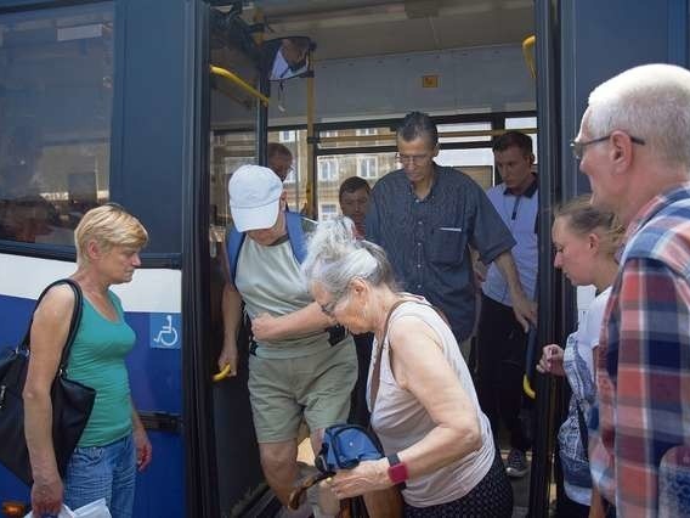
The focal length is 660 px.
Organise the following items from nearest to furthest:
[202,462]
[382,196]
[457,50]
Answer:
[202,462]
[382,196]
[457,50]

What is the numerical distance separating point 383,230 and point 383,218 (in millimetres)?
54

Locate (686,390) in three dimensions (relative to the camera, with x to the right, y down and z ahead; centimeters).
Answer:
(50, 19, 96)

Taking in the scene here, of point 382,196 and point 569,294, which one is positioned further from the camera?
point 382,196

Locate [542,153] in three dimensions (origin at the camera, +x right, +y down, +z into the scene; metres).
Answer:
(0.60, -0.32, 2.00)

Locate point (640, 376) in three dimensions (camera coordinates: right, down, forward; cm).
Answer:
(44, 18, 99)

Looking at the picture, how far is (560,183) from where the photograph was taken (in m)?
2.02

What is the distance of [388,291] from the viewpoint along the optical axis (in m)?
1.82

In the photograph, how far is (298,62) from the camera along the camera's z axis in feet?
11.2

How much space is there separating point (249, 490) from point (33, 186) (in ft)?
5.08

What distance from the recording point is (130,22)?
7.89ft

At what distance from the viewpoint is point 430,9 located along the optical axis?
3.79 meters

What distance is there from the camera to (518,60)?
4.48 meters

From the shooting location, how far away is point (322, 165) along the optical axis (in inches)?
192

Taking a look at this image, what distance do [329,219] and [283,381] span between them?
777mm

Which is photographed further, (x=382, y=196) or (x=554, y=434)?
(x=382, y=196)

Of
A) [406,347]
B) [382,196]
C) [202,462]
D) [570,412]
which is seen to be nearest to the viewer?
[406,347]

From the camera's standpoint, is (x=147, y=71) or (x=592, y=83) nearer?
(x=592, y=83)

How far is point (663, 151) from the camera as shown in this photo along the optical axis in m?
1.07

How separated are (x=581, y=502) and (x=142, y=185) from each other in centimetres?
177

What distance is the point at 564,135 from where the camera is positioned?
199 centimetres

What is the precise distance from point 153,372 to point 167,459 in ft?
1.07

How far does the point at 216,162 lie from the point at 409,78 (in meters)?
2.49
